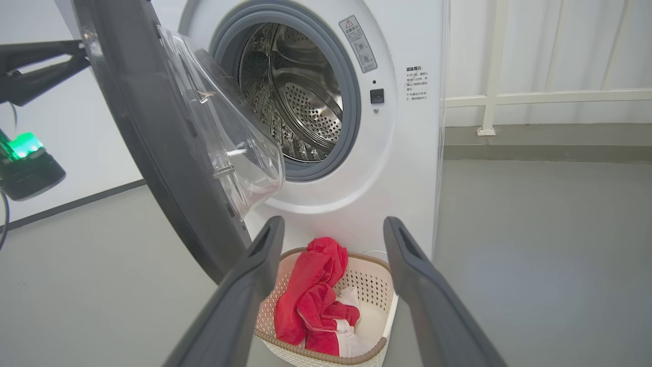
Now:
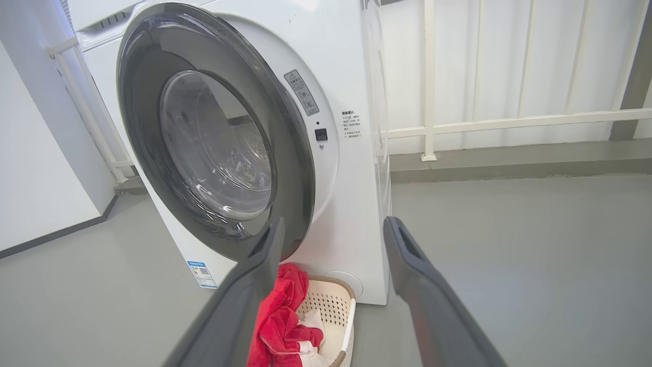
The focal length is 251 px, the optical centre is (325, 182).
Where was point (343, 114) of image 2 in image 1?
[408, 70]
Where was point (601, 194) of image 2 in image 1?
out of view
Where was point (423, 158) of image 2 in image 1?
[479, 132]
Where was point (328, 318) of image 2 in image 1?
[365, 297]
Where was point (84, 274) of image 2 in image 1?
[133, 229]
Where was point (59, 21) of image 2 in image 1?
out of view
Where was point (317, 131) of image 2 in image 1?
[372, 92]
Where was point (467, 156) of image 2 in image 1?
[531, 133]
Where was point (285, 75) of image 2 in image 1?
[340, 23]
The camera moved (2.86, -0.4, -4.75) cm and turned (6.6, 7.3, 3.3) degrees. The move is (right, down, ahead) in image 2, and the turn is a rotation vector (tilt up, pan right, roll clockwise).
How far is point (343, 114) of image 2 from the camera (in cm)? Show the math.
Match in image 1: (408, 70)
Lens distortion: small
With the camera's turn undone = (408, 70) rotated by (-6.6, -7.3, -3.3) degrees = (366, 103)
Disparity in x = 366 - 343 = 23 px
Pixels from centre = 366 - 325 = 41 px
Depth = (focal length * move right - pixels from centre * move ahead) / disparity = (251 * 2.86 - 41 * (-4.75)) / 23 = (717.86 - (-194.75)) / 23 = 912.61 / 23 = 39.7 cm
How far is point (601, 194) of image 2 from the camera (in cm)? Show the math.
Match in image 1: out of view, so can't triangulate
Depth by eye: about 82.4 cm
